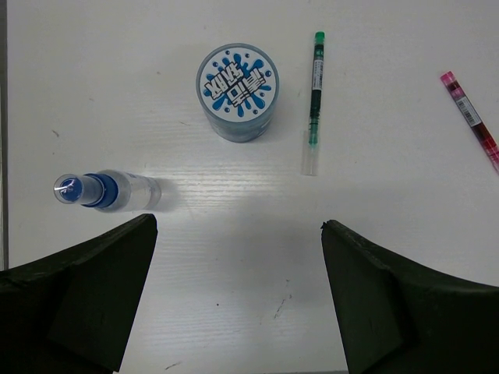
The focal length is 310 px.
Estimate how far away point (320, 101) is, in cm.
29.8
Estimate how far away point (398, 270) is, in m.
0.083
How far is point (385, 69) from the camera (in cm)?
30.3
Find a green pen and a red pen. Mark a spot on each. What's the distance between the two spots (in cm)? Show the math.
Green pen: at (310, 148), depth ≈ 30.0 cm
Red pen: at (461, 100), depth ≈ 29.9 cm
Gap across the image ≈ 15.7 cm
Depth gap = 30.0 - 29.9 = 0.1 cm
Distance = √(gap across the image² + depth gap²) = √(15.7² + 0.1²) = 15.7 cm
